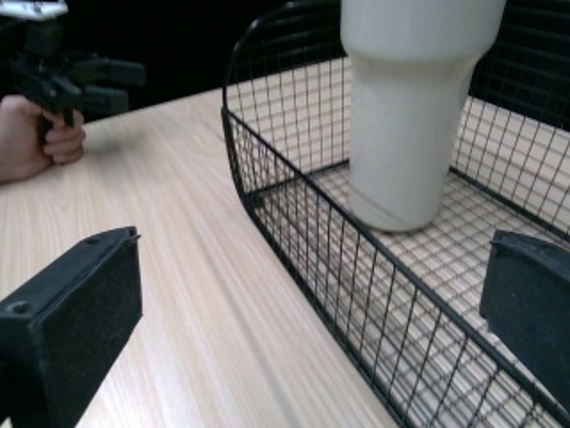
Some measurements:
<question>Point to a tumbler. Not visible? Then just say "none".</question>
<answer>(410, 107)</answer>
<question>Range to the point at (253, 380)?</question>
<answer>236 mm</answer>
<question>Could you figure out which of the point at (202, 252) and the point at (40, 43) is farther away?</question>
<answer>the point at (40, 43)</answer>
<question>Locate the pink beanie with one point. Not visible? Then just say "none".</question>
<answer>none</answer>
